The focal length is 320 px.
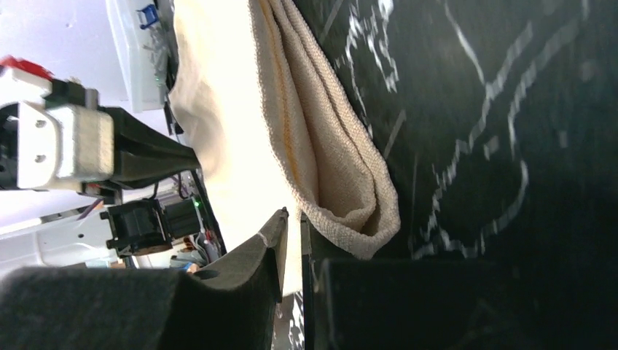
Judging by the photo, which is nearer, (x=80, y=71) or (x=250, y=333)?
(x=250, y=333)

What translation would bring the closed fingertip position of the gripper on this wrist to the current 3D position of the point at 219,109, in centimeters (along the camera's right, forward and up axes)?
(-6.0, 8.9, 6.9)

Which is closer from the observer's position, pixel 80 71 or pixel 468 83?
pixel 468 83

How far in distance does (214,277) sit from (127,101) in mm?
694

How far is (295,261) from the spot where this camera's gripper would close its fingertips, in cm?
3.8

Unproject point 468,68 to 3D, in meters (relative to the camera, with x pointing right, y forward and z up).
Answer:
(0.033, 0.065, 0.023)

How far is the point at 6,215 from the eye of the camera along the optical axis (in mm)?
664

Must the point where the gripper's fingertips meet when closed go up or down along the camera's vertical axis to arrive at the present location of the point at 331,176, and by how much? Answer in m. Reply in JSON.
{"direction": "up", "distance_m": 0.018}

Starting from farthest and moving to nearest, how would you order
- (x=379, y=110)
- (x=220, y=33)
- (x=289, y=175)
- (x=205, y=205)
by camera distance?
1. (x=205, y=205)
2. (x=220, y=33)
3. (x=289, y=175)
4. (x=379, y=110)

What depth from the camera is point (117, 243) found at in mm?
457

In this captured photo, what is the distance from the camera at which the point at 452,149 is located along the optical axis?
0.074 m

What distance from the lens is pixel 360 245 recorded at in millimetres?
98

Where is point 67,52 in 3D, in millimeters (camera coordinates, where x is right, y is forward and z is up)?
(-418, 538, 216)

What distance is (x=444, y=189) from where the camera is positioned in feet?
0.260

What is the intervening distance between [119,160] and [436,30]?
0.240m

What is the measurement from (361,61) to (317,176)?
0.046m

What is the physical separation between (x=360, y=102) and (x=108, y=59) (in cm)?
64.3

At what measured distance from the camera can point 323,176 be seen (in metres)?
0.122

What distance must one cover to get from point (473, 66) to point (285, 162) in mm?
69

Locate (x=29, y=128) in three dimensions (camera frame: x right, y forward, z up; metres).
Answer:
(-0.159, 0.178, 0.028)

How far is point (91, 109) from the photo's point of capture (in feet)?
0.624

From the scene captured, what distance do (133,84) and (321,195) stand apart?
403mm

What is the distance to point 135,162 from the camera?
25.6 centimetres

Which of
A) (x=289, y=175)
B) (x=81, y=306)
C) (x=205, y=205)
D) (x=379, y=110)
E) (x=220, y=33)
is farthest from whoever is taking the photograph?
(x=205, y=205)

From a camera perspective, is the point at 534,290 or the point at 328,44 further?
the point at 328,44

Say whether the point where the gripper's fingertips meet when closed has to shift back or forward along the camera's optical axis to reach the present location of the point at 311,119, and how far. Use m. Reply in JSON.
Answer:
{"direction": "back", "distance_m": 0.029}

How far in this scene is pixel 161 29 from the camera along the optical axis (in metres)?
0.393
